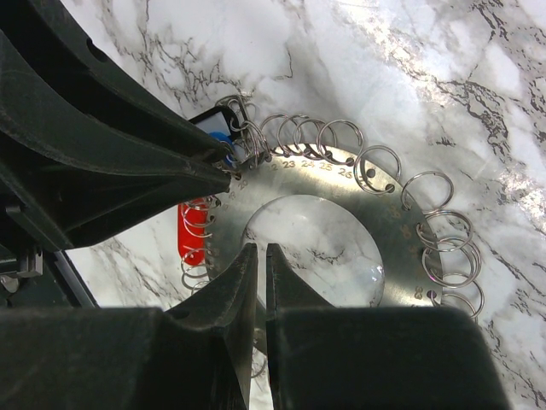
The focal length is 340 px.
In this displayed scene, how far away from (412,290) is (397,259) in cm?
1.8

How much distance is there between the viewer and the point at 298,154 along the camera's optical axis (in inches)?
7.22

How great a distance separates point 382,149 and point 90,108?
0.421ft

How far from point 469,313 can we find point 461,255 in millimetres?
29

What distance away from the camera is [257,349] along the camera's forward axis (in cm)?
22.1

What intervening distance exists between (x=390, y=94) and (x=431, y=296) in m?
0.101

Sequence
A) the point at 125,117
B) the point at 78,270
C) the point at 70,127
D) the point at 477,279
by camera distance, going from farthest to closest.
the point at 78,270
the point at 477,279
the point at 125,117
the point at 70,127

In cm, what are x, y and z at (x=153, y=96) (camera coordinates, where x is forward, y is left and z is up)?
(14.3, 5.2, 4.7)

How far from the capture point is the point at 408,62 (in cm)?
15.2

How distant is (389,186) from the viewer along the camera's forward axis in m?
0.165

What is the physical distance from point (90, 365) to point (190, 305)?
2.05 inches

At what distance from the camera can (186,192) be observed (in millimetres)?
162

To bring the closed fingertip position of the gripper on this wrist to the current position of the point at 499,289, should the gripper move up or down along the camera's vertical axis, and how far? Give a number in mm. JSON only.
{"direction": "down", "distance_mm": 18}

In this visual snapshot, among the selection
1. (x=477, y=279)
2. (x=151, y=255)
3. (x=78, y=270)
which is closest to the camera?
(x=477, y=279)

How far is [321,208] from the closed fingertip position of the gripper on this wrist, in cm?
5.0

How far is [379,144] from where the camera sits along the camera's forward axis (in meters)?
0.164

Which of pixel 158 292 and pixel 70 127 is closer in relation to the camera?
pixel 70 127

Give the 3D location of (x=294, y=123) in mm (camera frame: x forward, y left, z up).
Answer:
(181, -11, 45)

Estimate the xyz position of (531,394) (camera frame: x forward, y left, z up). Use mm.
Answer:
(155, -119, -87)

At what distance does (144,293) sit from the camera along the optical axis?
0.259 m

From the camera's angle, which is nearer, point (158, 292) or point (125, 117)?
point (125, 117)

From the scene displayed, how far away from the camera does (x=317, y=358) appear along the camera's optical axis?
0.102 ft

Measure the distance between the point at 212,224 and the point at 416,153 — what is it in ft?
0.415

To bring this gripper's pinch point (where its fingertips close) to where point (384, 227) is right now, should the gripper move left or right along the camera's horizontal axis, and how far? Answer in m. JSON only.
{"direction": "right", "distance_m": 0.061}

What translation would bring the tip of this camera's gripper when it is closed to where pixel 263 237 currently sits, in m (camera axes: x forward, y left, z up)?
(0.055, 0.001, 0.001)

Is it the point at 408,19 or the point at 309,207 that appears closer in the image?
the point at 408,19

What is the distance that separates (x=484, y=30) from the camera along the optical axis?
138 mm
